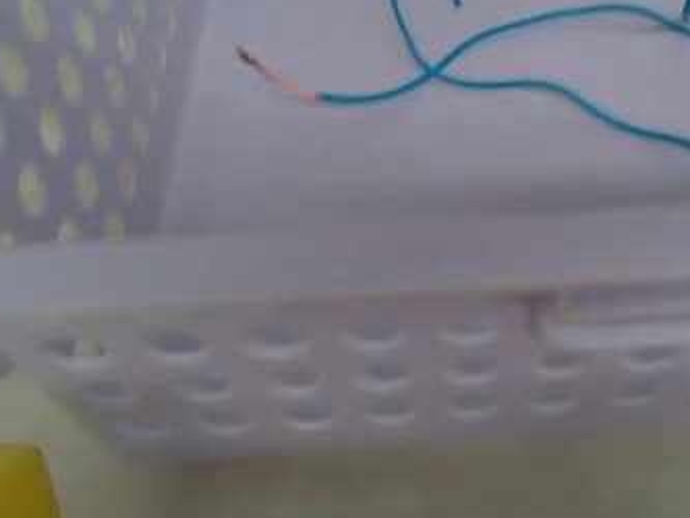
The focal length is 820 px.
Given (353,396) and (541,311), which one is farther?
(353,396)

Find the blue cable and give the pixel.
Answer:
(429,69)

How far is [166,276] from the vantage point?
98 millimetres

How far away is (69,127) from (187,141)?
0.056 m

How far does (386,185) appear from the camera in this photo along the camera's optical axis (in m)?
0.207

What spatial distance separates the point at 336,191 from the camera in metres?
0.208

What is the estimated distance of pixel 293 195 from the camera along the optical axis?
0.209 meters

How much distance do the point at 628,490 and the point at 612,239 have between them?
0.083 metres

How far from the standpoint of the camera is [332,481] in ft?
0.548

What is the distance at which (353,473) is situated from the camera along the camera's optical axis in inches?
6.59

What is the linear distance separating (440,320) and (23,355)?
0.063 m

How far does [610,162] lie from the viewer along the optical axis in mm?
203

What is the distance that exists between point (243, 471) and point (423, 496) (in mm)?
37

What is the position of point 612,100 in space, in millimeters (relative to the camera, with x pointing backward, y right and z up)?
(-215, 73, 43)

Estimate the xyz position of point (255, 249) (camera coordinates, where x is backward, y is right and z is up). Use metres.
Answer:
(-0.098, -0.010, 0.001)

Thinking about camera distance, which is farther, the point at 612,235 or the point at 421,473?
the point at 421,473

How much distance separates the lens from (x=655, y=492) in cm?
15.6

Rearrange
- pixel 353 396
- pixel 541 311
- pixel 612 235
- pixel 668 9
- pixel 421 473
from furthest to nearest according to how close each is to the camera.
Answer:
pixel 668 9, pixel 421 473, pixel 353 396, pixel 541 311, pixel 612 235
